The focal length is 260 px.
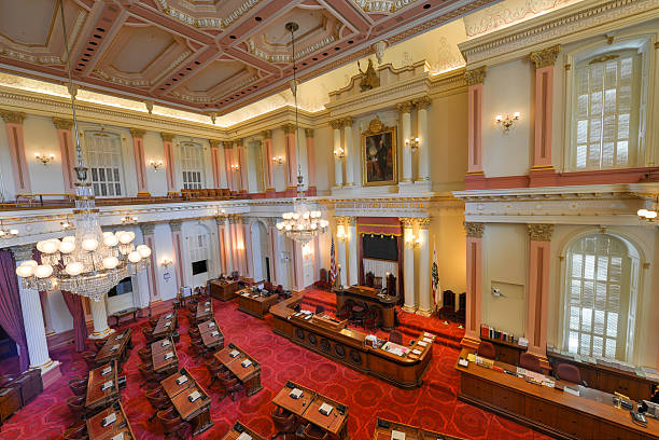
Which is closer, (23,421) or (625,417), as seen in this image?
(625,417)

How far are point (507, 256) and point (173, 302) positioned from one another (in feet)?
43.1

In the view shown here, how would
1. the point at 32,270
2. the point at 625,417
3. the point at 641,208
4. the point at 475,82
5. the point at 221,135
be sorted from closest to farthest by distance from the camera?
the point at 32,270
the point at 625,417
the point at 641,208
the point at 475,82
the point at 221,135

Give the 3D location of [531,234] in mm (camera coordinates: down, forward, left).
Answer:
(368, 6633, -5106)

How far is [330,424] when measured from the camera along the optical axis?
470 centimetres

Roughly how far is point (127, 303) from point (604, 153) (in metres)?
16.9

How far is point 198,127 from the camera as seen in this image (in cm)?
1341

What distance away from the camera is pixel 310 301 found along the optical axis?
11.8 metres

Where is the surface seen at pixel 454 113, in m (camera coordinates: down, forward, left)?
(-3.59, 8.88, -4.25)

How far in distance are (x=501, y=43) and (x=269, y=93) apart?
6.13m

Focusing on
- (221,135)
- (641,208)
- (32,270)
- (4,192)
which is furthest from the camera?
(221,135)

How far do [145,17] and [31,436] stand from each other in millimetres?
8658

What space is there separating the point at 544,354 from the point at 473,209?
13.4 ft

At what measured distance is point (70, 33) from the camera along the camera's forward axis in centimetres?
480

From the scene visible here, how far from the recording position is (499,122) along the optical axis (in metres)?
6.91

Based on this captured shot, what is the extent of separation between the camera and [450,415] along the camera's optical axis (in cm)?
564

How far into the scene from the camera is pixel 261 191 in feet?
48.0

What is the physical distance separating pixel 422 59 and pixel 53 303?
15664mm

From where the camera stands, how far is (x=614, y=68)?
592 centimetres

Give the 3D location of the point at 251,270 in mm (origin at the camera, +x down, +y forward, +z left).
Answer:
(2746, 14383, 4281)

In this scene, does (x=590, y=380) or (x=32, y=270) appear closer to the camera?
(x=32, y=270)

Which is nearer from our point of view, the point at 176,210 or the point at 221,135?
the point at 176,210

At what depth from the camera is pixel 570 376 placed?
5.60 m
